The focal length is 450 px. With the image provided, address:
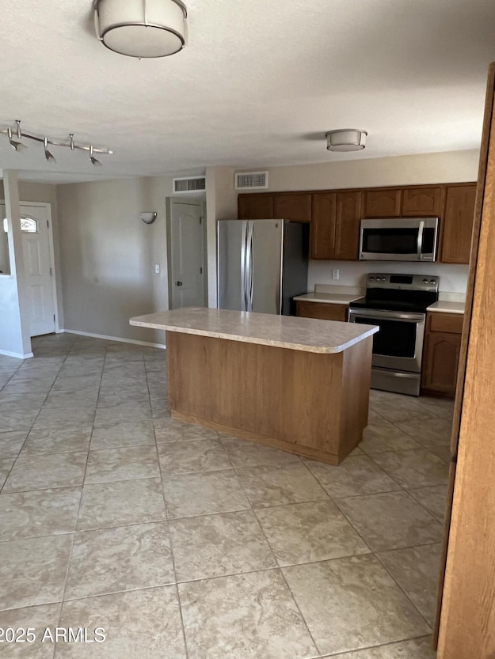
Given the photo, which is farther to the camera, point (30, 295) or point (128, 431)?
point (30, 295)

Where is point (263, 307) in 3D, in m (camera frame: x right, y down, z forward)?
(0.17, -0.24, 4.98)

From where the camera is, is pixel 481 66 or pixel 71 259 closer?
pixel 481 66

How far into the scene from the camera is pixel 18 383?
4.84 m

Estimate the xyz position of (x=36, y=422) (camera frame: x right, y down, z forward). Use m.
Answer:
(-1.79, 0.79, 3.81)

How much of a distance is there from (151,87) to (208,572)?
8.15 ft

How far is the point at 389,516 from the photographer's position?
253cm

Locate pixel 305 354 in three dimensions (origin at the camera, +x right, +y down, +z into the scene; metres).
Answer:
(0.39, 0.17, 3.06)

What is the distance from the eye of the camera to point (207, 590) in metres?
1.99

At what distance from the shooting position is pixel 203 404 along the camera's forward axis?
3.67 m

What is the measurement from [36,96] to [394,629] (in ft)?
10.5

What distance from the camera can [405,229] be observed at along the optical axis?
4.51m

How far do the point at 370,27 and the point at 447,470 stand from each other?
2.65 metres

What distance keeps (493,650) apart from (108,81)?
2.92m

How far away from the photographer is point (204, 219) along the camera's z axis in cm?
660

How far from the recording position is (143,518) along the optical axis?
2.51m

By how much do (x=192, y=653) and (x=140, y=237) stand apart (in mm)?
5414

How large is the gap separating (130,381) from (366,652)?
12.1 ft

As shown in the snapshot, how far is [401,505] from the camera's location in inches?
104

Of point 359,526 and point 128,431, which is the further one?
point 128,431

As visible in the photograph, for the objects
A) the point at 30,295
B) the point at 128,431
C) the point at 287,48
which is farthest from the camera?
the point at 30,295

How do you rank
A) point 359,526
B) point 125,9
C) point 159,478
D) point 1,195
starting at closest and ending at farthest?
1. point 125,9
2. point 359,526
3. point 159,478
4. point 1,195

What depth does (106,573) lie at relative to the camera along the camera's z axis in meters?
2.08
